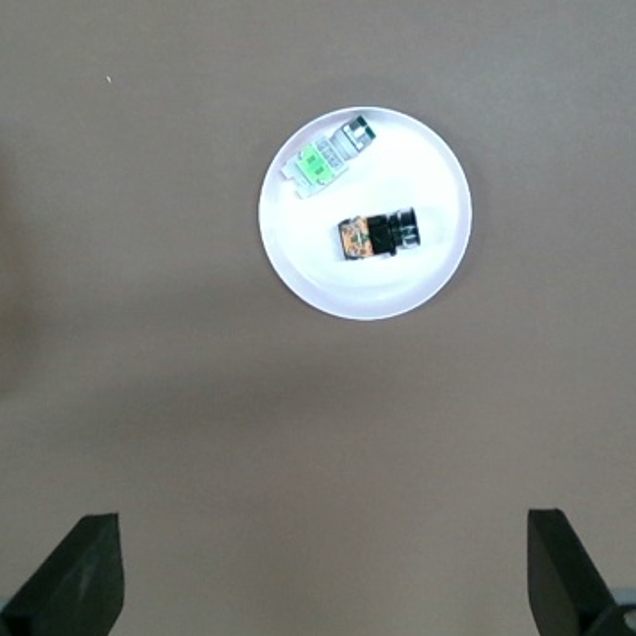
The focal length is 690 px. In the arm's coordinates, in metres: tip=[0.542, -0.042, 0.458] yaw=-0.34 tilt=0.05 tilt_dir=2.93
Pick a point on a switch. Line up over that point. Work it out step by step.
Switch: pixel (382, 230)
Going straight down, the gripper lands at: (377, 277)
Offset right in the image ≈ 0.005 m
Offset up in the image ≈ 0.043 m
Image right, in the arm's axes = (cos(yaw), sin(yaw)) = (cos(-0.34), sin(-0.34)) = (0.943, -0.333)
Image up, in the arm's axes = (-sin(yaw), cos(yaw)) = (0.333, 0.943)
Move = offset right × image right + offset up × image up = 0.005 × (0.943, -0.333) + 0.043 × (0.333, 0.943) = (0.019, 0.039) m
New position = tip + move = (0.542, -0.042) + (0.019, 0.039) = (0.561, -0.003) m
Distance to move = √(0.019² + 0.039²) = 0.043 m
Lined up before moving (within 0.02 m)? 0.043 ≥ 0.02, so no
